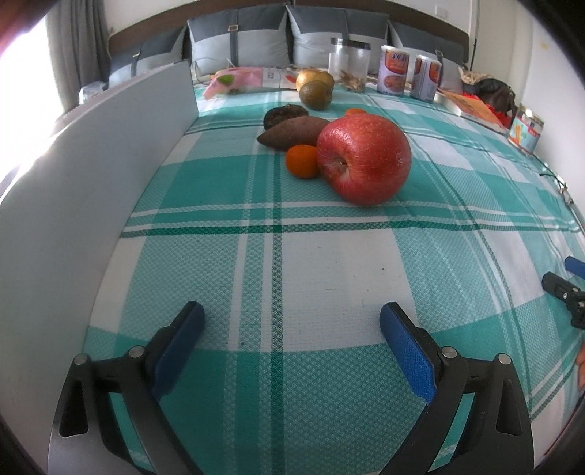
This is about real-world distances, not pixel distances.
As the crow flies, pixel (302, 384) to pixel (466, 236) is 16.1cm.
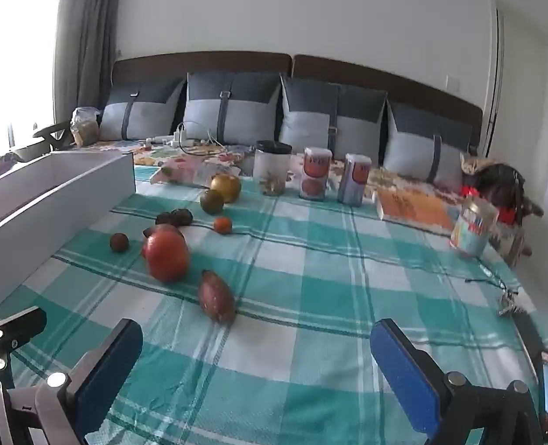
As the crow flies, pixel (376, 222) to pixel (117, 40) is 212.2cm.
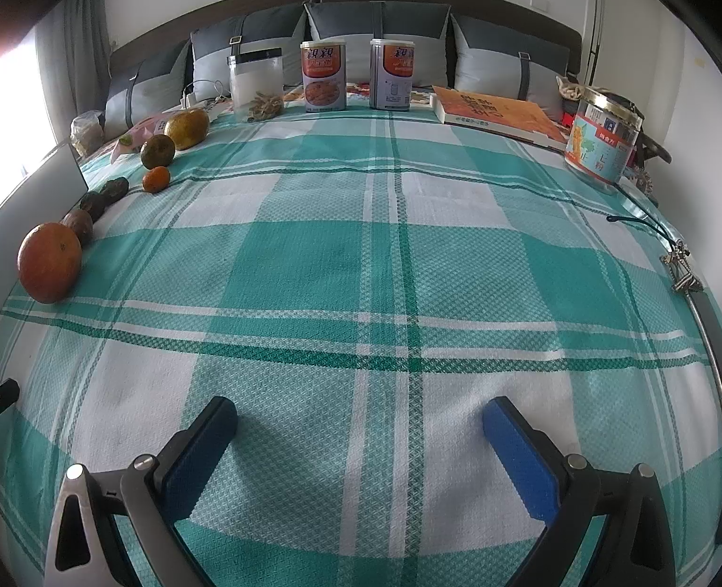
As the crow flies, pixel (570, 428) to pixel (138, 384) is 20.4cm.
